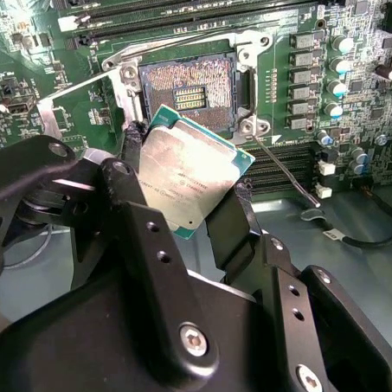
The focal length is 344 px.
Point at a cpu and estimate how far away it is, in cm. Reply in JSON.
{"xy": [196, 183], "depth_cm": 14.2}
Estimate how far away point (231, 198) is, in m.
0.144
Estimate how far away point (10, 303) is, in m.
0.223
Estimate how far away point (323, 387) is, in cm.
6.8
